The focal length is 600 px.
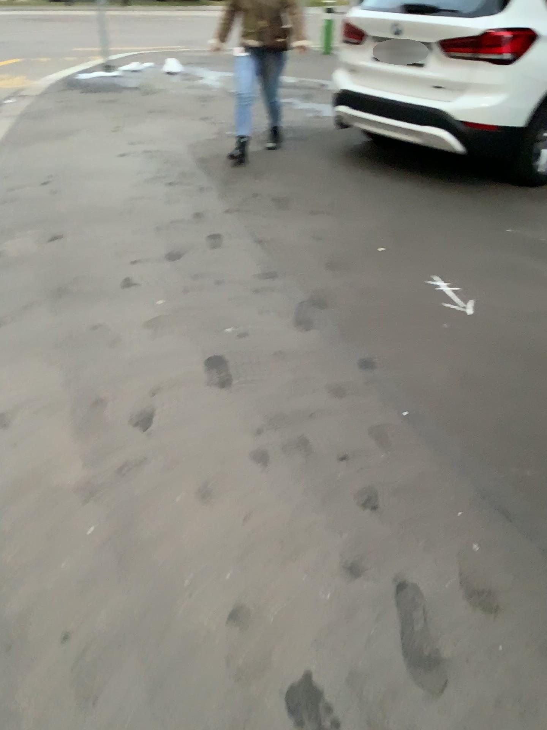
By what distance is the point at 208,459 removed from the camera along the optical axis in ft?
6.46

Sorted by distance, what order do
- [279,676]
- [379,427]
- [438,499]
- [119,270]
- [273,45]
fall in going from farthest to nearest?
[273,45]
[119,270]
[379,427]
[438,499]
[279,676]

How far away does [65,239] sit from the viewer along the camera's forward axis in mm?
3479

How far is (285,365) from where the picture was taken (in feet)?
8.00

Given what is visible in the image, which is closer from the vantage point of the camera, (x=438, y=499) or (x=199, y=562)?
(x=199, y=562)

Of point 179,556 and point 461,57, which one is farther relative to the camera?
point 461,57

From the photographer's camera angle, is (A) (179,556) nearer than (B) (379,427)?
Yes

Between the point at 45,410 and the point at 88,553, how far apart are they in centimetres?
71

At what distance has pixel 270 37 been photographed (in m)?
4.62

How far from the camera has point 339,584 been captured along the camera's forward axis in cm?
156

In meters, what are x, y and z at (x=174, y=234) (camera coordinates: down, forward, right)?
(-0.73, 3.57, -0.58)

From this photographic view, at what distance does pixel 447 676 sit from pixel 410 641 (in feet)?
0.35

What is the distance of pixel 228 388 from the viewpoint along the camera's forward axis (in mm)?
2303

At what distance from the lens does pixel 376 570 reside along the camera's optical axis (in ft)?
5.24

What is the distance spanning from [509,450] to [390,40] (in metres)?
3.46

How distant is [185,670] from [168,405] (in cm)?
101

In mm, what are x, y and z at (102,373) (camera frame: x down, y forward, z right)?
(65, 2367, -668)

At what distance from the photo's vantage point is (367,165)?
4988 mm

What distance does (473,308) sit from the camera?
288cm

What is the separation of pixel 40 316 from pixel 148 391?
0.82m

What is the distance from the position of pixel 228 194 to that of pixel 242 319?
177 cm

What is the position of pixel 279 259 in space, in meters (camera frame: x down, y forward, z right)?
(-0.54, 3.31, 0.04)

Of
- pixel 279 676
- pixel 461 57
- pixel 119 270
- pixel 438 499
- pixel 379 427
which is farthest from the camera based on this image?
pixel 461 57
